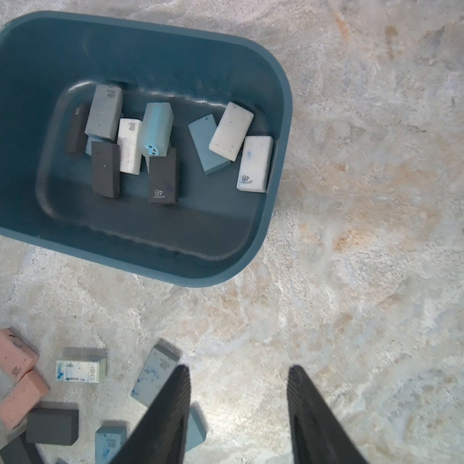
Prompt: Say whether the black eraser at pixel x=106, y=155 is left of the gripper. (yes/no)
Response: Yes.

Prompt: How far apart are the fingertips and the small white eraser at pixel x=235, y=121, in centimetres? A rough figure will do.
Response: Approximately 19 centimetres.

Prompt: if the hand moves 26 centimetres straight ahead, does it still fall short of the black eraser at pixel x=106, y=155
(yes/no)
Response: No.

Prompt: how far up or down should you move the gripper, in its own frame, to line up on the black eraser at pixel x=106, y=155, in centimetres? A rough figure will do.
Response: You'd move 4 centimetres up.

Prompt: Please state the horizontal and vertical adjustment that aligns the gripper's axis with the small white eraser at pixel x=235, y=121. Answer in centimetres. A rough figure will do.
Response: Left by 1 centimetre; up by 7 centimetres.

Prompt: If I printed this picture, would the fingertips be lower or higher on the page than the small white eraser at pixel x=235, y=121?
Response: In the picture, the fingertips appear lower than the small white eraser at pixel x=235, y=121.

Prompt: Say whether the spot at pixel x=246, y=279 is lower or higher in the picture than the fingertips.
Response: In the picture, the spot at pixel x=246, y=279 appears higher than the fingertips.

